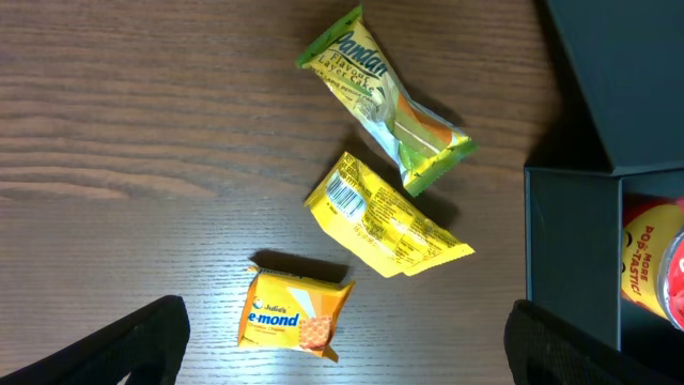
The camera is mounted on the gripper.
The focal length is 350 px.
Prompt: Is the green packet seen at (385, 102) left or right of the robot hand?
Response: Right.

Prompt: What vertical jog, in the gripper's own frame, puts the fingertips in line with the green packet seen at (385, 102)?
Response: Up: 0.03 metres.

